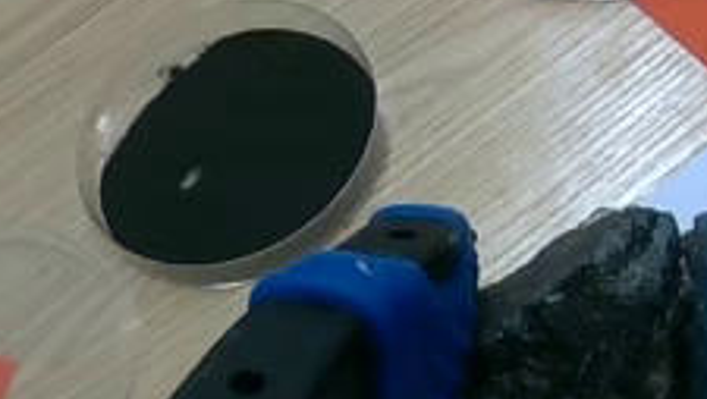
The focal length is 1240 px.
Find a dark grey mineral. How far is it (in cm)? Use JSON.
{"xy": [576, 384], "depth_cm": 12.8}
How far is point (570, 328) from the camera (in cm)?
12.6
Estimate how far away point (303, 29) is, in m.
0.360
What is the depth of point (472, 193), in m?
0.323
